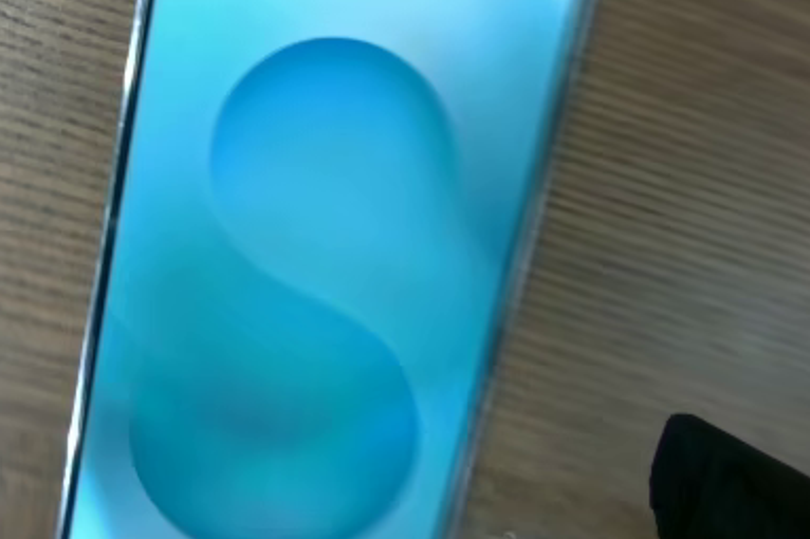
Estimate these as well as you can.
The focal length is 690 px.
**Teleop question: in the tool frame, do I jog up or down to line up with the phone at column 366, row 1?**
The gripper should go up.

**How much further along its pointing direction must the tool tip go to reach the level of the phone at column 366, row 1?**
Roughly 0.04 m ahead of the tips.

